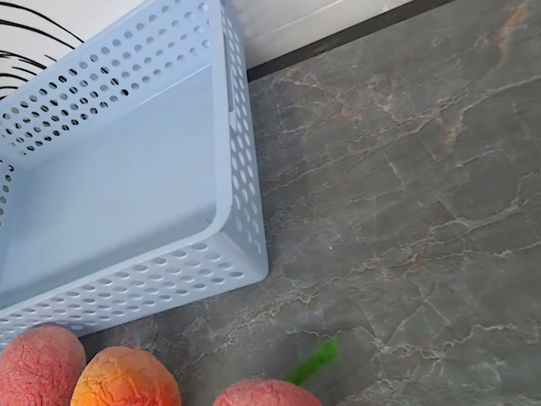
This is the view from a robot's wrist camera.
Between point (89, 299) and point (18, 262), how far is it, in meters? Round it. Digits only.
0.20
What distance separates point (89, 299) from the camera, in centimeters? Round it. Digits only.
29
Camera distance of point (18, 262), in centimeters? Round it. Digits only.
43
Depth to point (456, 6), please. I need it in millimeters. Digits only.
343
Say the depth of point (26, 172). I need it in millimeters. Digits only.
497
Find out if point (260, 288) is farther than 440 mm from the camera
no
